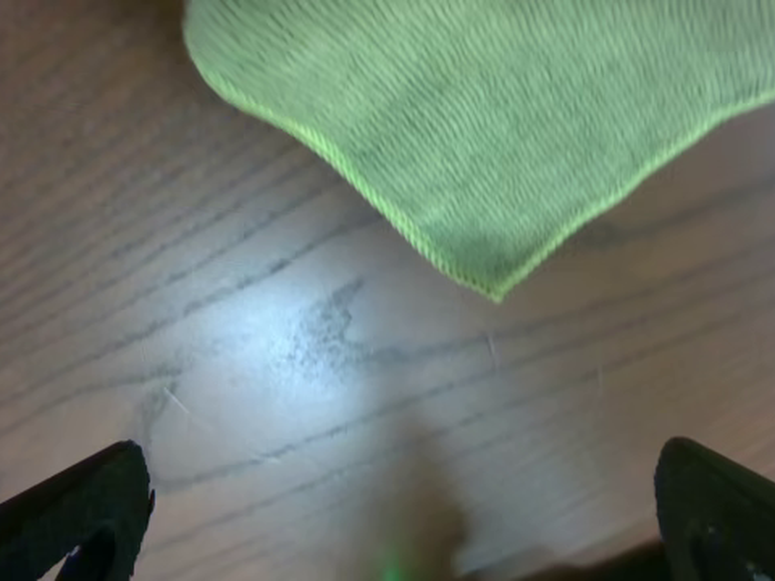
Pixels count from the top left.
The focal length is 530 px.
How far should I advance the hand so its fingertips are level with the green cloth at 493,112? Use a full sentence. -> Moving straight along its axis, the tool tip reaches the level of the green cloth at 493,112 after 8.3 cm.
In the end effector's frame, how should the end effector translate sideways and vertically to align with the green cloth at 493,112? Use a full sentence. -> It's 2.7 cm to the right and 5.5 cm up in the gripper's frame.
